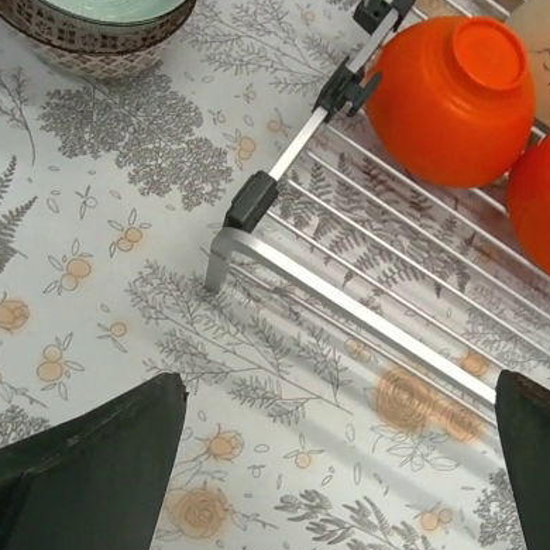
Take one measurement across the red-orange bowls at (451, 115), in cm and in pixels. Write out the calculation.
True size ≈ 9.7 cm
Edge pixels: (451, 16), (451, 186)
Size in the image = 186 − 16 = 170 px
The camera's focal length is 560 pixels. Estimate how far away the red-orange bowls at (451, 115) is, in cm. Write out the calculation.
Distance from the camera = focal length × true size ÷ size in the image = 560 × 9.7 ÷ 170 = 32.0 cm
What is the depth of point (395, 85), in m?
0.318
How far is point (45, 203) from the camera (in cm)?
32.3
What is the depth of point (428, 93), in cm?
30.8
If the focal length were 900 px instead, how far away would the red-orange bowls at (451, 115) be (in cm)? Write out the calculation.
Distance from the camera = focal length × true size ÷ size in the image = 900 × 9.7 ÷ 170 = 51.4 cm
